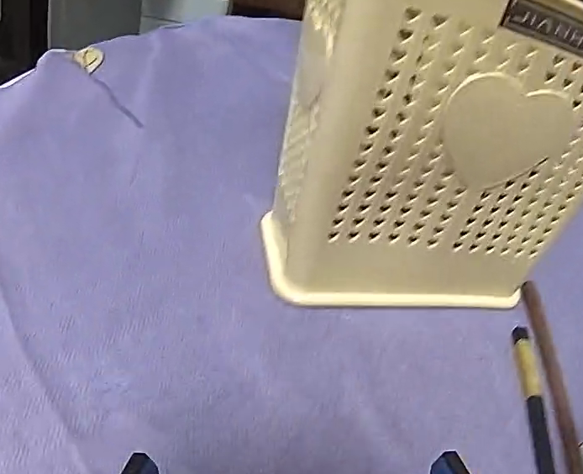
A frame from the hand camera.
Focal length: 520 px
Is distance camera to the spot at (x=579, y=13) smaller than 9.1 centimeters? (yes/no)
No
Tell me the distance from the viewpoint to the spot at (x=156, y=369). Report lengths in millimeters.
Approx. 184 millimeters
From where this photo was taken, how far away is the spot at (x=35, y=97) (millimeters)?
Approx. 315 millimeters
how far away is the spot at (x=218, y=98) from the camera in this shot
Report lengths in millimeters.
Approx. 347 millimeters
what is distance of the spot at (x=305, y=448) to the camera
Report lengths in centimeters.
Approx. 17.1 centimeters
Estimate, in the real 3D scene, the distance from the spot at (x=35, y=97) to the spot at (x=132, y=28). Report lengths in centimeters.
Approx. 60.7 centimeters
